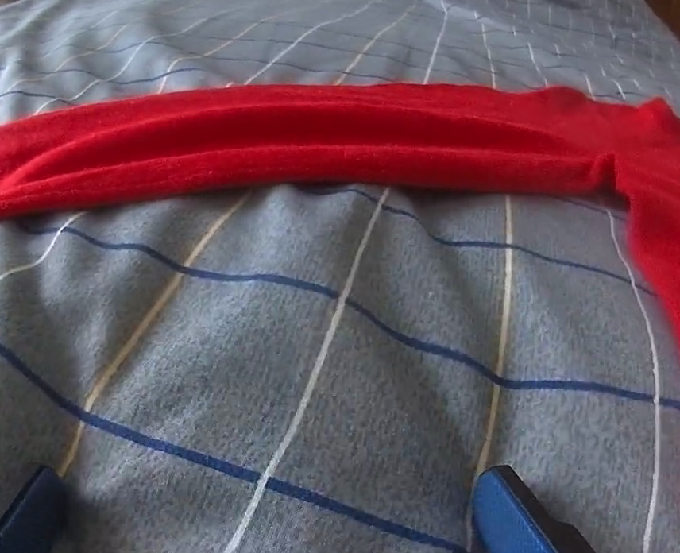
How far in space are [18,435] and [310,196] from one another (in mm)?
115

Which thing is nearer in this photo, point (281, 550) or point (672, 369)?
point (281, 550)

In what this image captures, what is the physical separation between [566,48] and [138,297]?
0.65m

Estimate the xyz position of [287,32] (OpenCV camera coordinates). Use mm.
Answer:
(-36, -198, 360)

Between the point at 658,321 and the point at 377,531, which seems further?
the point at 658,321

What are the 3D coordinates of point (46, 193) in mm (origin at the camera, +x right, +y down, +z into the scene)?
(-102, -32, 149)

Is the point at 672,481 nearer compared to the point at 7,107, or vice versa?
the point at 672,481

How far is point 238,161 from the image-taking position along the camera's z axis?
6.48 inches

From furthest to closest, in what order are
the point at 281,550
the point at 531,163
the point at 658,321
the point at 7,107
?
the point at 7,107
the point at 531,163
the point at 658,321
the point at 281,550

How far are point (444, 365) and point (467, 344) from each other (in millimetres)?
11

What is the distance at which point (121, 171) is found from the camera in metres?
0.16

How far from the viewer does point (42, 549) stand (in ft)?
0.23

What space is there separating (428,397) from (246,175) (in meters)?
0.10

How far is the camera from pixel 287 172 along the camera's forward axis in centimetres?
16.7

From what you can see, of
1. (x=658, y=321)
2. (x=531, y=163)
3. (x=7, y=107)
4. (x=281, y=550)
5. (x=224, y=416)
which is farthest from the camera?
(x=7, y=107)

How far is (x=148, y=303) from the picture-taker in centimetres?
12.3

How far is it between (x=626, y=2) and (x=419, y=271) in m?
1.52

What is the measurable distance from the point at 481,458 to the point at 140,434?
0.07 meters

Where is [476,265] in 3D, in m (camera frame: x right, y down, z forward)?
(0.043, -0.004, 0.151)

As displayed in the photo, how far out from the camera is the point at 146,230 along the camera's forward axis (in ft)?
0.48

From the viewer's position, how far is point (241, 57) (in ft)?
0.99

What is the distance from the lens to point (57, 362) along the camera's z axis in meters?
0.10

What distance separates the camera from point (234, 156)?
0.17m
